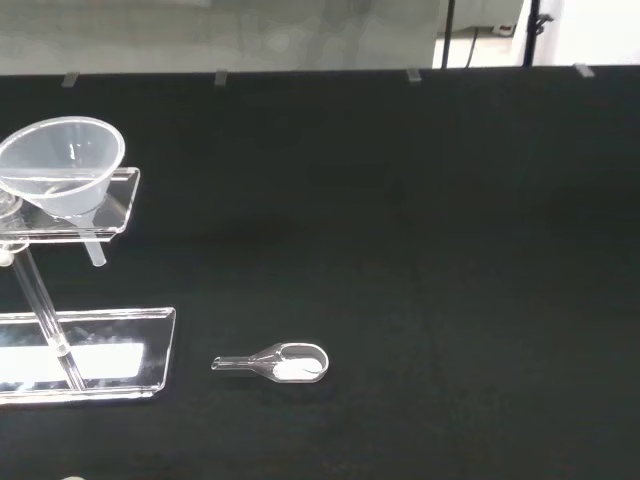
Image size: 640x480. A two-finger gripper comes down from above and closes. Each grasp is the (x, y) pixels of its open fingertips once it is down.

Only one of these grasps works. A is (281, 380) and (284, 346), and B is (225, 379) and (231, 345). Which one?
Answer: A

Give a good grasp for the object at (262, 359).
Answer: [[280, 390], [295, 337]]

